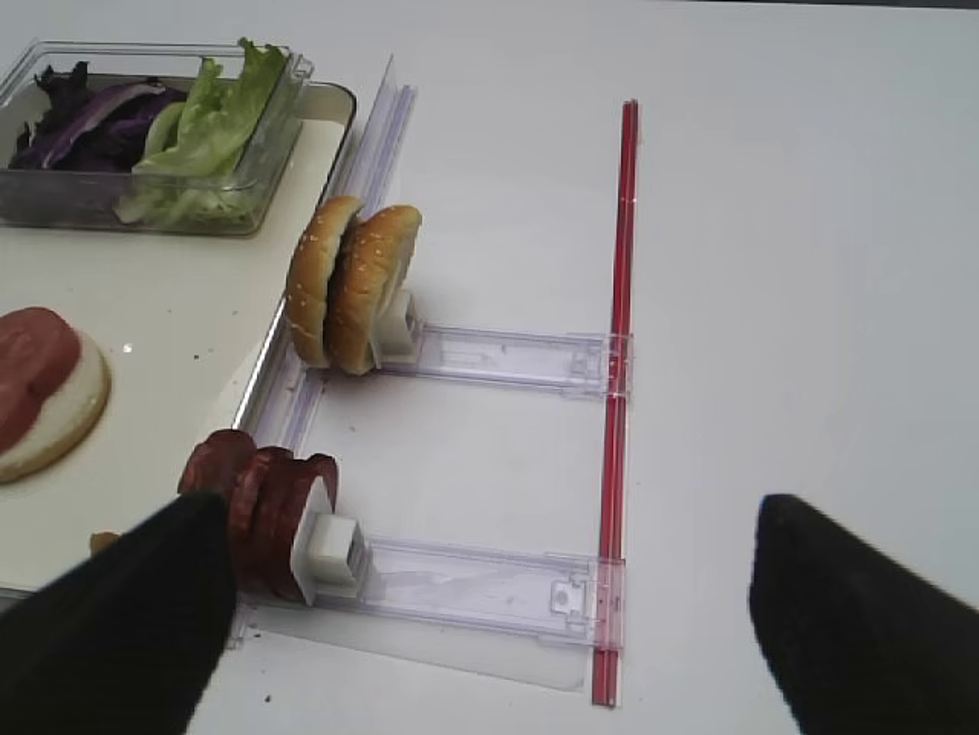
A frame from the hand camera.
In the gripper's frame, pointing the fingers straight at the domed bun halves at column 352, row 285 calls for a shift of 2.5 in to the left and 1.1 in down.
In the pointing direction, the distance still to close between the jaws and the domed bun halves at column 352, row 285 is 9.2 in.
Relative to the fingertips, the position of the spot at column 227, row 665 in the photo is lower.
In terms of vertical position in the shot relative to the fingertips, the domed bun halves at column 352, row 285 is further up.
